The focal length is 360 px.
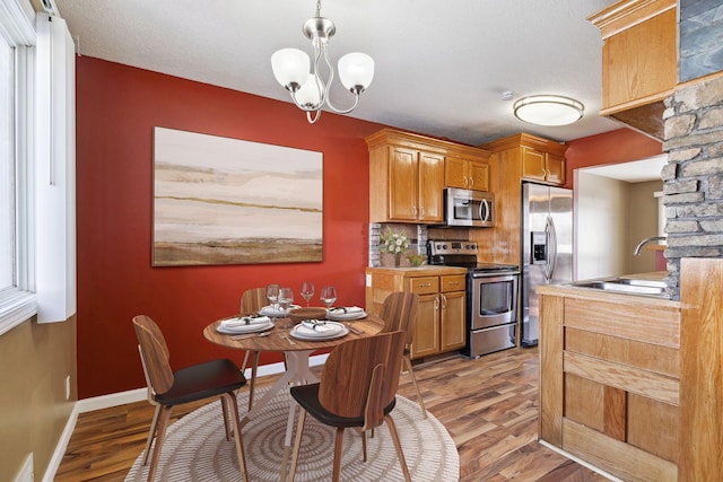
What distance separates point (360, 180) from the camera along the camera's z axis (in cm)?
389

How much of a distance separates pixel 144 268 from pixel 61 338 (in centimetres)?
74

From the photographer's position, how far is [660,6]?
5.81 ft

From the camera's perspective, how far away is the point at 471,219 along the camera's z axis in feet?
14.1

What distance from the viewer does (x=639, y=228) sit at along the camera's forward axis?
6.43 meters

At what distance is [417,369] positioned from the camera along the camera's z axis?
3.46m

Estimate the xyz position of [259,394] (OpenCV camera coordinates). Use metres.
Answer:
(-0.80, 1.21, 2.84)

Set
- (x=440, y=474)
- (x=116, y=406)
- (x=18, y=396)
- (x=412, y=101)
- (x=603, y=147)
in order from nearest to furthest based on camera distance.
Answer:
1. (x=18, y=396)
2. (x=440, y=474)
3. (x=116, y=406)
4. (x=412, y=101)
5. (x=603, y=147)

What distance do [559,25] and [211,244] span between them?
2.94 meters

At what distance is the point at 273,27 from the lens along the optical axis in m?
2.26

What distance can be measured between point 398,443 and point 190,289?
2.14 metres

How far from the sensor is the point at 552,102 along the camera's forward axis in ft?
10.2

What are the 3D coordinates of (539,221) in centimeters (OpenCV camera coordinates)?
(213, -23, 432)

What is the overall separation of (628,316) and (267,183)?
9.16ft

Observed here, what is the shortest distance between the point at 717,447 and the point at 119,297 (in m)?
3.53

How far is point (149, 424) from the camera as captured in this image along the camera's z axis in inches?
94.9

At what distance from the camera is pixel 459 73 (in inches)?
114

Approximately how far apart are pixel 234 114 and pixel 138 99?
72cm

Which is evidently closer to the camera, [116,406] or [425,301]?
[116,406]

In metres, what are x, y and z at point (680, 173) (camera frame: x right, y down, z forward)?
(1.45, -0.31, 1.64)

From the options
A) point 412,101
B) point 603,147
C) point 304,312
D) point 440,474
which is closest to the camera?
point 440,474

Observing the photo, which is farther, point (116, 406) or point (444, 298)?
point (444, 298)

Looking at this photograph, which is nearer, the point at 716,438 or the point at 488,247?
the point at 716,438
